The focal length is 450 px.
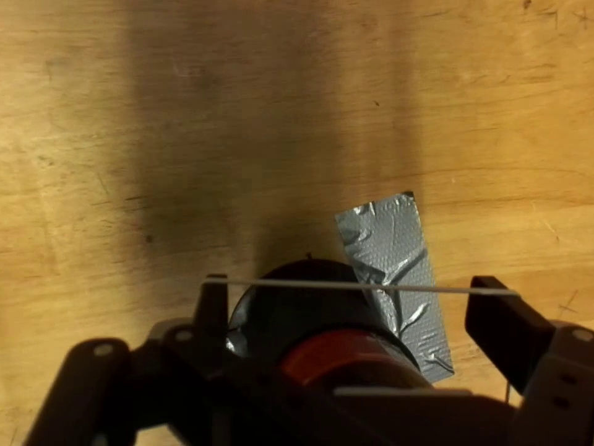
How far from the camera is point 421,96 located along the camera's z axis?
264 mm

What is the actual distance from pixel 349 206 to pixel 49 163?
0.551 feet

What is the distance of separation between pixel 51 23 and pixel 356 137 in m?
0.172

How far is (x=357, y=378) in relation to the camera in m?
0.174

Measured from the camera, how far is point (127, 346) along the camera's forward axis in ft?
0.354

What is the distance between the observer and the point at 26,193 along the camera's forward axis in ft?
0.771

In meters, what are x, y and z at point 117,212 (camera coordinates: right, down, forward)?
(-0.099, -0.006, 0.245)

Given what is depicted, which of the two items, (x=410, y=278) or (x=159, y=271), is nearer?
(x=159, y=271)

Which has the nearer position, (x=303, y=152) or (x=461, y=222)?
(x=303, y=152)

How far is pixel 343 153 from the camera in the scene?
0.262 m

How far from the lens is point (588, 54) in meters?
0.277

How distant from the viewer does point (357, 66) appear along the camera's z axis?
10.04 inches

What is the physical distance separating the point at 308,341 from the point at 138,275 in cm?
11.0

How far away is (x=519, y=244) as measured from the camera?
0.292 metres

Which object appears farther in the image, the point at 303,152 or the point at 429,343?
the point at 429,343

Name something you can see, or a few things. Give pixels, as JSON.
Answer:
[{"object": "thin pale rubber band", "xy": [312, 285]}]

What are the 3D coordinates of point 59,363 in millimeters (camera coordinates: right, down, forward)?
(-138, 81, 253)

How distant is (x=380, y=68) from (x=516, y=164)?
0.101 metres
